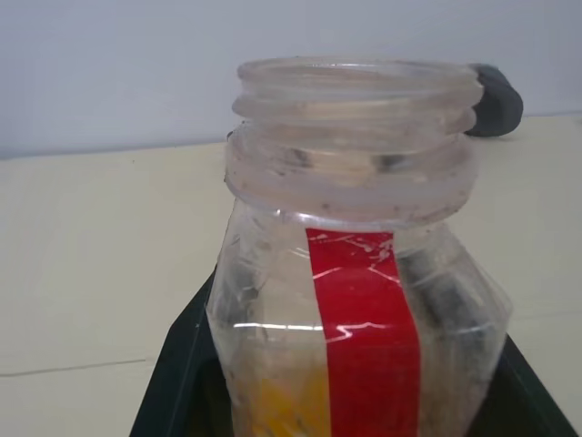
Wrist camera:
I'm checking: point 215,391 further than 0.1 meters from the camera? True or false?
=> false
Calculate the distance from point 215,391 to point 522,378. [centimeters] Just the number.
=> 5.5
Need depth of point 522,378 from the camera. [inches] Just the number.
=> 2.5
